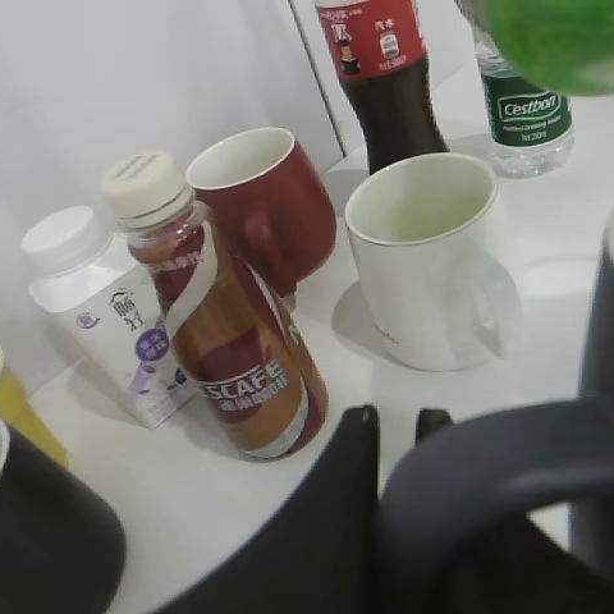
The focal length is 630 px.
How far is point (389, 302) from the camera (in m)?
0.323
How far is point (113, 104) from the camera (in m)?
0.416
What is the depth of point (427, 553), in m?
0.070
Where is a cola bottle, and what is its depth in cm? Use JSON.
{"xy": [381, 77], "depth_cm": 39.6}
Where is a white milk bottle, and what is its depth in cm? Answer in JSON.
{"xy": [94, 307], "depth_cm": 32.1}
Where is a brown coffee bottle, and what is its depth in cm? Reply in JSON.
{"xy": [220, 321], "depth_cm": 27.5}
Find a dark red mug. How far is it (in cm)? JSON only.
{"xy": [261, 198], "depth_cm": 39.9}
